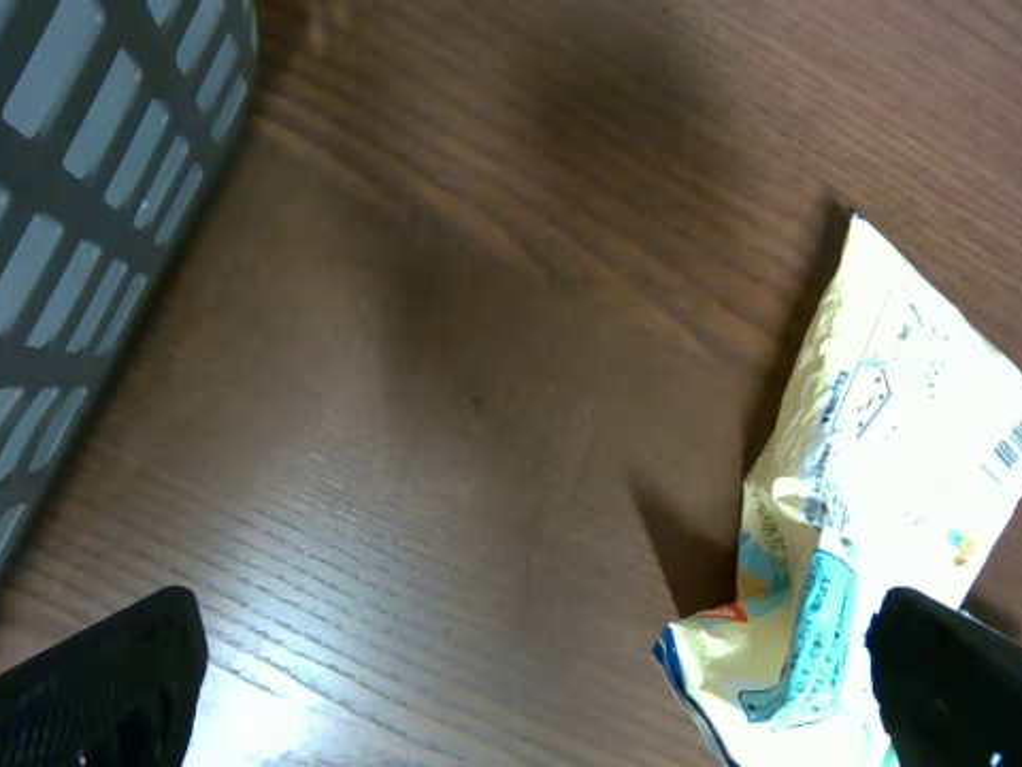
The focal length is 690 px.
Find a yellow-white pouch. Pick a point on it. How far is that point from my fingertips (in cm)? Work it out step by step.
Where the fingertips would meet: at (524, 629), depth: about 9.5 cm
Yellow-white pouch: at (916, 435), depth: about 24.8 cm
Forward = object depth - fingertip depth = 24.8 - 9.5 = 15.3 cm
Right of the fingertips: about 14.0 cm
Down from the fingertips: about -1.5 cm
Total distance = sqrt(forward^2 + right^2 + down^2) = sqrt(15.3^2 + 14.0^2 + (-1.5)^2) = 20.8 cm
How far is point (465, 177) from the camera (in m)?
0.272
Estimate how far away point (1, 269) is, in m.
0.128
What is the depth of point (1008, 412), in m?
0.260
